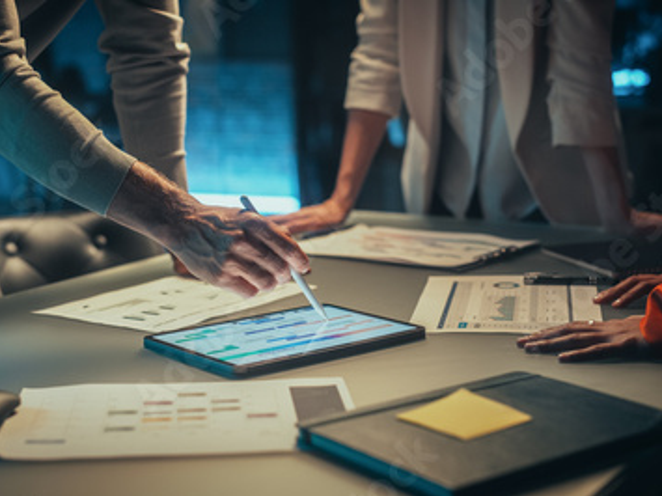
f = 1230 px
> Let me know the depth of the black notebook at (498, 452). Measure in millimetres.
802 millimetres.
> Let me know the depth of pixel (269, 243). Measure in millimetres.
1080 millimetres.
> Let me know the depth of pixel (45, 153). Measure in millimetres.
1074 millimetres.
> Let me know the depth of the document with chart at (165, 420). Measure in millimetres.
901 millimetres.
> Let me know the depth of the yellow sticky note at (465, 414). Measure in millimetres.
853 millimetres.
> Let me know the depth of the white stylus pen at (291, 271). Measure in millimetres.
1104 millimetres.
